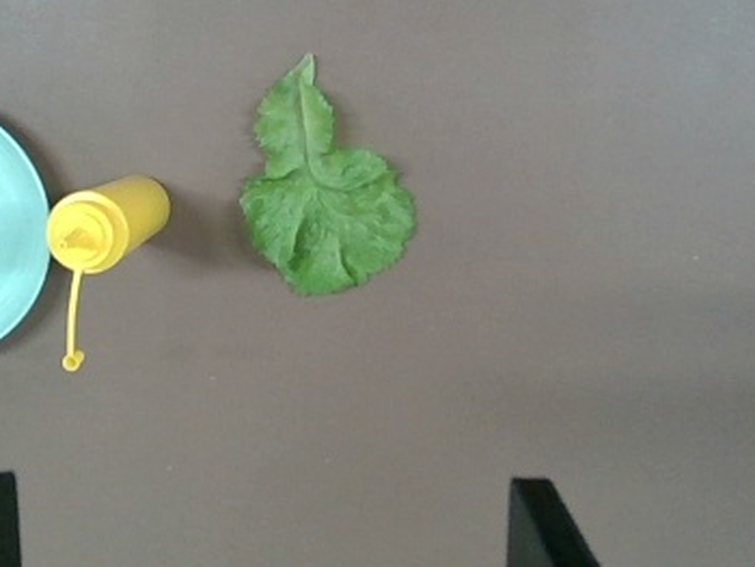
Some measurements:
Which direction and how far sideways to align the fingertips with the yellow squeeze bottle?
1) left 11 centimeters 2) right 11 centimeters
1) left 11 centimeters
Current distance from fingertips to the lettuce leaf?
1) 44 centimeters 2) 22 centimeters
1) 44 centimeters
